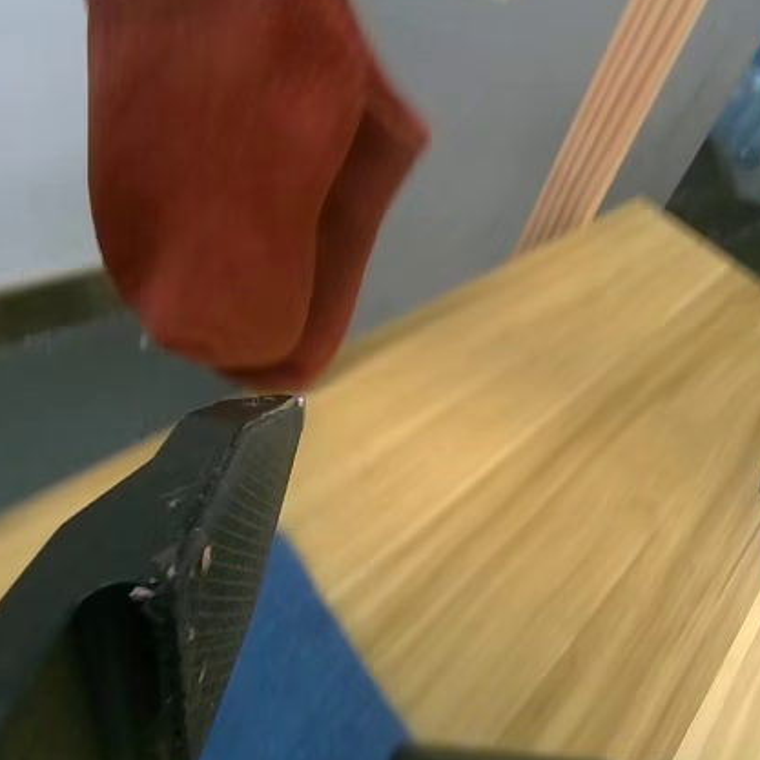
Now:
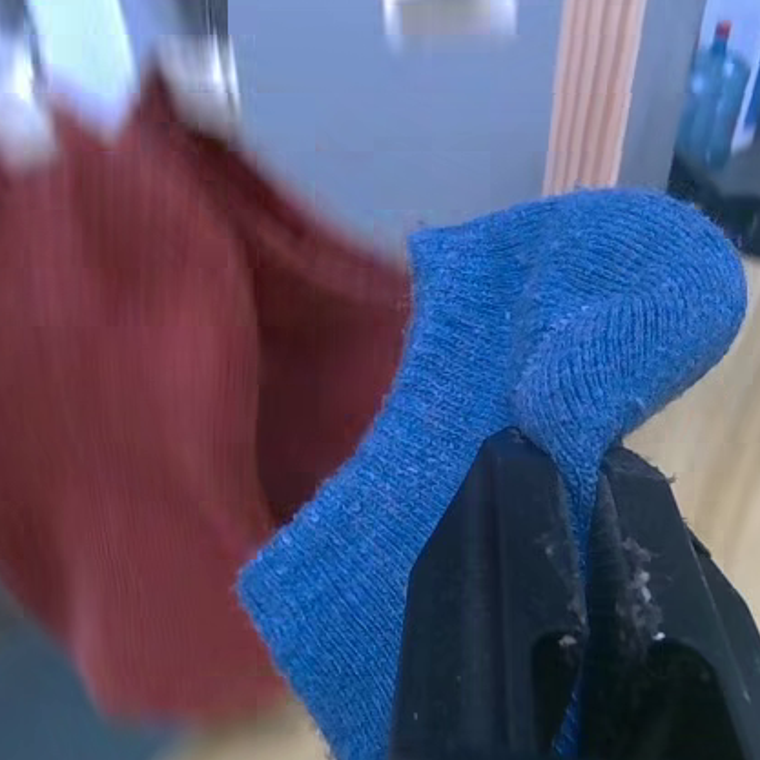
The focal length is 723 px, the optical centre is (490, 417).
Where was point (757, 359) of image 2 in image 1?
[687, 328]
